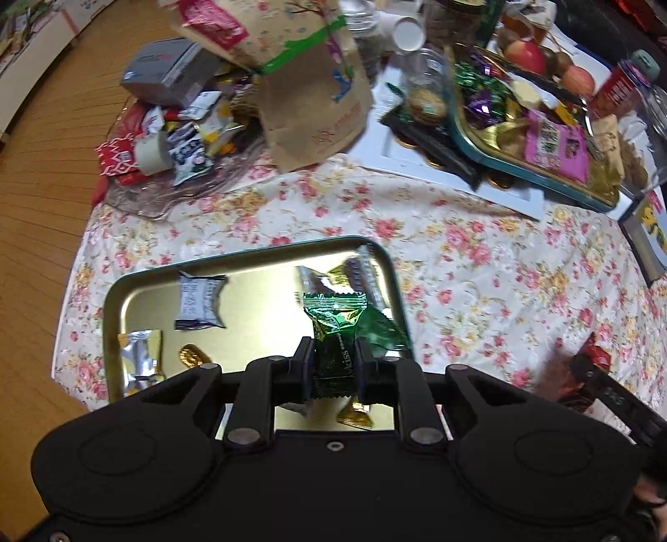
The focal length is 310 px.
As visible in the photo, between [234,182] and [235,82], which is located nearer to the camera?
[234,182]

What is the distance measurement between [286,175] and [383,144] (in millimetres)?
116

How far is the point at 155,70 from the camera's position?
0.259 meters

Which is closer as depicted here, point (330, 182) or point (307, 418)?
point (307, 418)

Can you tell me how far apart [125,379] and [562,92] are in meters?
0.666

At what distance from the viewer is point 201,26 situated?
181 mm

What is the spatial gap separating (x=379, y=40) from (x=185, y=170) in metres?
0.283

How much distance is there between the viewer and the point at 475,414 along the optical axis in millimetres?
64

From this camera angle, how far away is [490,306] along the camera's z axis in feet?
0.984

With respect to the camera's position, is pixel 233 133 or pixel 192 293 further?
pixel 233 133

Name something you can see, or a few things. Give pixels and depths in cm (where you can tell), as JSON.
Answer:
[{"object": "silver packet", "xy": [141, 359], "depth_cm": 26.3}, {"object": "gold coin candy", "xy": [194, 357], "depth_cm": 26.9}, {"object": "flowery tablecloth", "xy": [459, 259], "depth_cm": 31.2}, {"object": "white packet", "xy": [199, 301], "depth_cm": 27.3}, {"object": "green candy", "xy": [337, 334]}, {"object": "brown packet", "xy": [359, 275], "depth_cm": 27.7}]

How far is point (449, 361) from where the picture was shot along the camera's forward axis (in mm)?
287

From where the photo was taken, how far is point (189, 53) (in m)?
0.260

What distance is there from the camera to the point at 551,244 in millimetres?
312

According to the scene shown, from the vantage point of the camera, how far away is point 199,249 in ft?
1.027

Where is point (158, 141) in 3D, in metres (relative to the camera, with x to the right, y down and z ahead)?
(-0.202, -0.148, 0.288)

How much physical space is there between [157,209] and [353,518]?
337mm

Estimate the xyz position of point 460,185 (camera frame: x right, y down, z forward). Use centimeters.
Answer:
(13.5, -9.5, 31.3)
